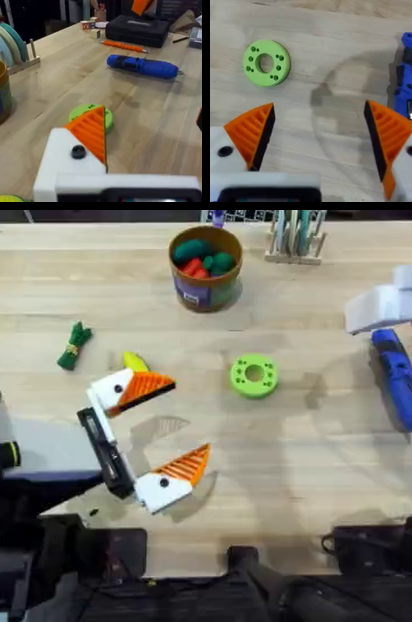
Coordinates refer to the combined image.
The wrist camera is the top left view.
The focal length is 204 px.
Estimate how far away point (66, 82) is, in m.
0.557
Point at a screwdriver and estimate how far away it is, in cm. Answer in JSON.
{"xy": [143, 66], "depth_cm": 58.0}
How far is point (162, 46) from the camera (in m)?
0.791
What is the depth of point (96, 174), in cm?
11.0
